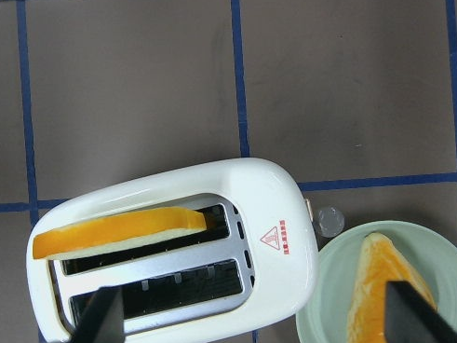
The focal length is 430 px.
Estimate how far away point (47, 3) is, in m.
0.491
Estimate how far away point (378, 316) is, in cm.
43.9
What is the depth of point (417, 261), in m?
0.480
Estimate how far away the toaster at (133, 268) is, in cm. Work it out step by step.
Actual size ≈ 22.0 cm
Edges: (30, 292), (311, 228)
Size in the image = sqrt((311 - 30)^2 + (292 - 228)^2) = 288 px
Distance from the camera = focal length * actual size / size in the image = 430 * 22.0 / 288 = 32.8 cm
